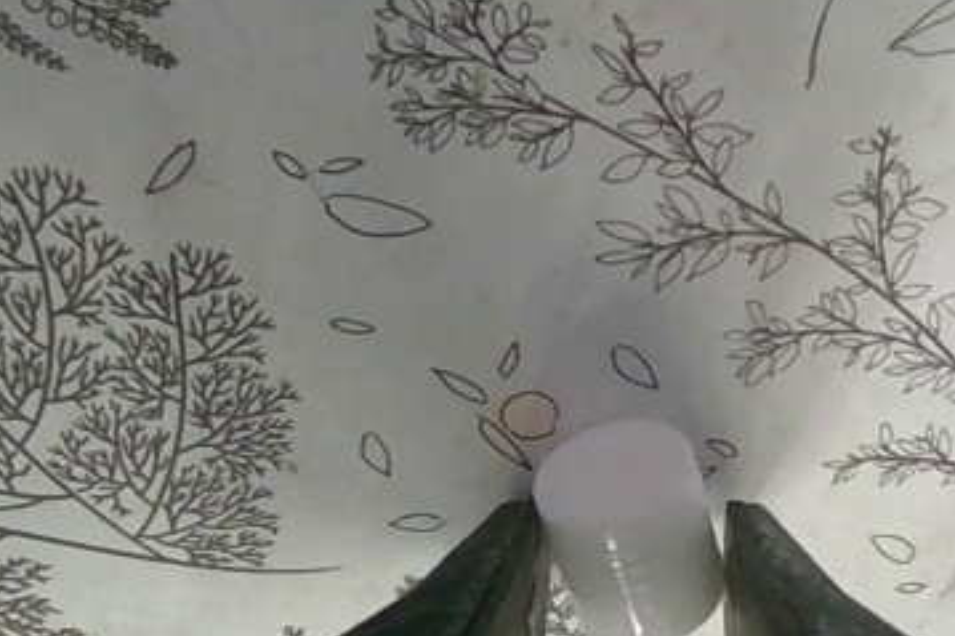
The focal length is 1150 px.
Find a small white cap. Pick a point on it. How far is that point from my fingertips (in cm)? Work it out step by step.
Where the fingertips would meet: at (626, 524), depth ≈ 14.9 cm
Small white cap: at (629, 488), depth ≈ 13.8 cm
Ahead = object depth − fingertip depth = 13.8 − 14.9 = -1.1 cm
Right of the fingertips ≈ 0.0 cm
Down from the fingertips ≈ -0.6 cm
Distance = √(ahead² + right² + down²) = √((-1.1)² + 0.0² + (-0.6)²) = 1.3 cm
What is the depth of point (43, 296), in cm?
12.2
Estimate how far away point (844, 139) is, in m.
0.128
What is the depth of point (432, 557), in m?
0.151
